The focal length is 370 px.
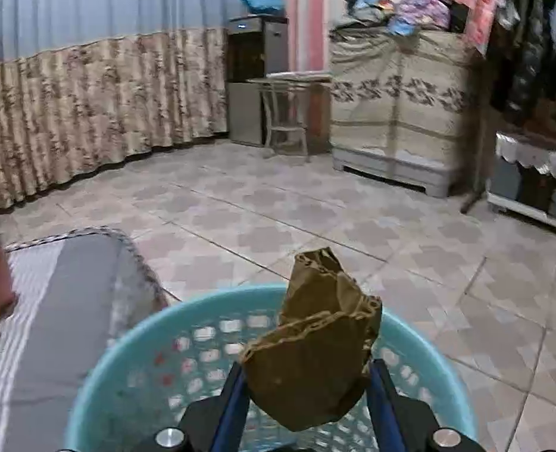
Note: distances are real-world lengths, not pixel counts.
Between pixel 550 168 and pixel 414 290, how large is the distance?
101.1cm

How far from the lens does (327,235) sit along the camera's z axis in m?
1.45

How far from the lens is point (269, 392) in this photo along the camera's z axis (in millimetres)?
103

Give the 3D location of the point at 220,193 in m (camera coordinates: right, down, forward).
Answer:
(-0.301, -0.171, 1.911)

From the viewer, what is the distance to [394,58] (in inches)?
65.60

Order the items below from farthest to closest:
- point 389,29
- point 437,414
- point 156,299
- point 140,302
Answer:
point 389,29, point 156,299, point 140,302, point 437,414

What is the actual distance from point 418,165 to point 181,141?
1853mm

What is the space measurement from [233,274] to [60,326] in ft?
3.08

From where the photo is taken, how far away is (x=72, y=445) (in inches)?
6.26

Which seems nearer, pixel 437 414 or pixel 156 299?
pixel 437 414

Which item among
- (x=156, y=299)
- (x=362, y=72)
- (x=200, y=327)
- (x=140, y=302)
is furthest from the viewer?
(x=362, y=72)

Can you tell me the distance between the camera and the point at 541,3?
1.06 meters

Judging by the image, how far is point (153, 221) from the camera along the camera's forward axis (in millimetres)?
1636

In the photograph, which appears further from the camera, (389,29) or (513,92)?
(389,29)

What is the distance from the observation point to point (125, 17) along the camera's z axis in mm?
2153

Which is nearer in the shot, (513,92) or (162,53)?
(513,92)

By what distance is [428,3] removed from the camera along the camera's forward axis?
1.55 meters

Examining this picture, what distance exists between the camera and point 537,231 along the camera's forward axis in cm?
145.7

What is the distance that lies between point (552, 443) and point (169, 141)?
9.531ft

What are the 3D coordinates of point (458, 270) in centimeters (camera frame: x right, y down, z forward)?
(64.2, 14.5, 119.2)

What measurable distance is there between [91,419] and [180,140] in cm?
283.3

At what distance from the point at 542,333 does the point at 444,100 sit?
3.881 ft

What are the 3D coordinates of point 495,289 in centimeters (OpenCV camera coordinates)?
(73.9, 19.8, 108.1)
